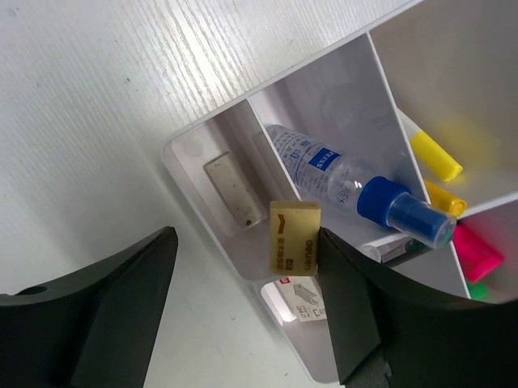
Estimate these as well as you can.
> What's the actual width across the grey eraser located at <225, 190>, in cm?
2.2 cm.
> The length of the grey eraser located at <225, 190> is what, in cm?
5.8 cm.
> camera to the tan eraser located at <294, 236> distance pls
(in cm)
14.2 cm.
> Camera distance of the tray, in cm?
15.0 cm.
